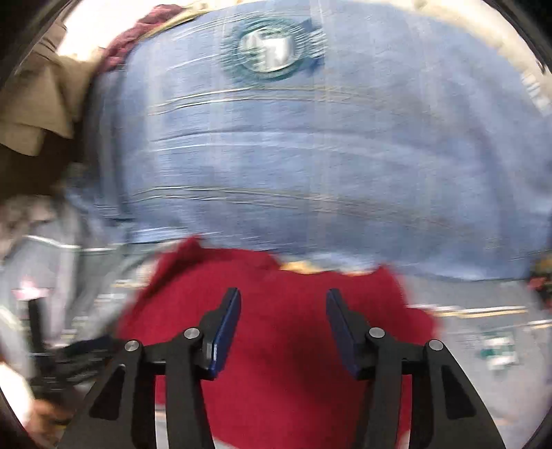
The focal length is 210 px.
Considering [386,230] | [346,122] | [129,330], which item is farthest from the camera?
[386,230]

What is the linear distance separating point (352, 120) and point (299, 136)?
8.9cm

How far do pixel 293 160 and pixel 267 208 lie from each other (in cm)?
9.4

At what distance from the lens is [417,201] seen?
0.980ft

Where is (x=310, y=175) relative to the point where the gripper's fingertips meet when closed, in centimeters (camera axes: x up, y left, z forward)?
(12.6, -5.0, 19.9)

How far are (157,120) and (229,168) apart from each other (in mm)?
202

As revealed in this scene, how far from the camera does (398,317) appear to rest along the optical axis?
0.710 feet

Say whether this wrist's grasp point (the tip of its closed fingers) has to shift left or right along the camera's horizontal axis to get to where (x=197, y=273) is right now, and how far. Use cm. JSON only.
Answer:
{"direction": "left", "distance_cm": 12.1}

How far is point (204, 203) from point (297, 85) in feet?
0.871

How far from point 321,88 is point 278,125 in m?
0.094

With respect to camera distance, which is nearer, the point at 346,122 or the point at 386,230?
the point at 346,122

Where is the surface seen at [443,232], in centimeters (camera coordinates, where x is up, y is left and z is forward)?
(-0.1, -30.2, 30.1)

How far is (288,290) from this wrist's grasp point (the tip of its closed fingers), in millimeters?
149

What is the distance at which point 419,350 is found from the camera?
0.061 meters

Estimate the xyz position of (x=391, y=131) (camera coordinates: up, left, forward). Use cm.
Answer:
(15.7, -17.7, 27.2)

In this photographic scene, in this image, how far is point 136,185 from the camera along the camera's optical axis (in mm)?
387

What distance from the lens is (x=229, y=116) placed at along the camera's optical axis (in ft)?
1.039

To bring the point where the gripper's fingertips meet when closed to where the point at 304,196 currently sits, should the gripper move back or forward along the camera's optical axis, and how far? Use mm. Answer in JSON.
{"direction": "forward", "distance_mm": 214}

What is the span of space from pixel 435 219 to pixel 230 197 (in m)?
0.369

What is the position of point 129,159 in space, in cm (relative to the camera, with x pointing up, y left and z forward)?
(16.4, 33.7, 37.5)

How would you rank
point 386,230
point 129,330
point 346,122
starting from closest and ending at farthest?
point 129,330, point 346,122, point 386,230

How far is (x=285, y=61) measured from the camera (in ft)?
0.867

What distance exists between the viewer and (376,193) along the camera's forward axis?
31.4 centimetres

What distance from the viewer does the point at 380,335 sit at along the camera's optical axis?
0.227ft

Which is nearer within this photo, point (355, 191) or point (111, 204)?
point (355, 191)

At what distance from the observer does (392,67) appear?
0.743 feet
